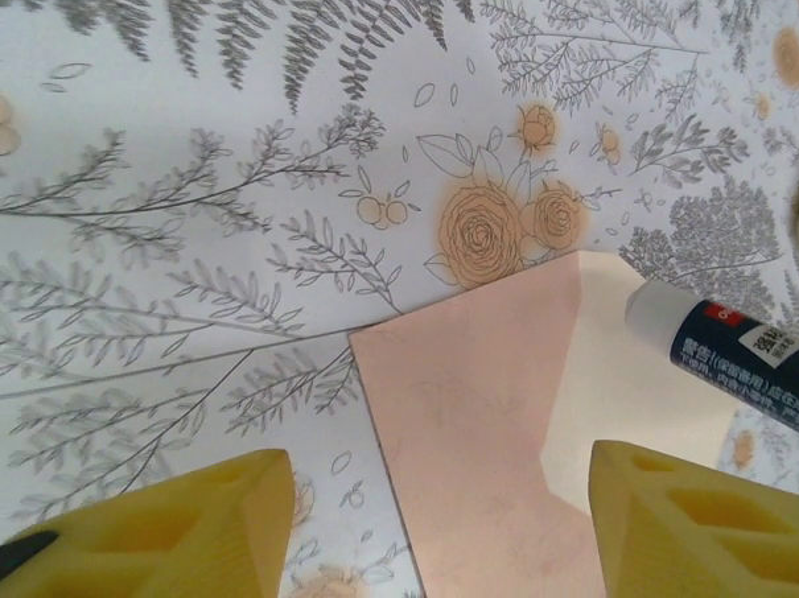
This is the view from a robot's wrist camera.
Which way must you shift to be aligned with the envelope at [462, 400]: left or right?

right

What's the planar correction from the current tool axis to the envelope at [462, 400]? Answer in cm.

right 1.1 / down 5.2

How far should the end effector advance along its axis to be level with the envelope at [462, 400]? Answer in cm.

8.5

